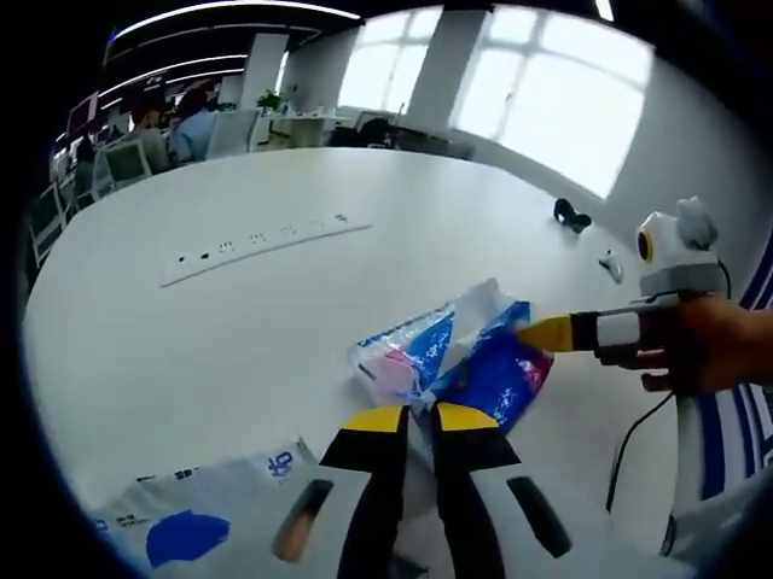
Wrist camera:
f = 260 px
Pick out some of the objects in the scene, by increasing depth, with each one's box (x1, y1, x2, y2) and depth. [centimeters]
- white power strip: [161, 215, 371, 287]; 28.0 cm
- black object: [553, 198, 592, 234]; 81.0 cm
- office chair: [207, 110, 257, 160]; 112.5 cm
- green potted plant: [257, 89, 283, 112]; 205.0 cm

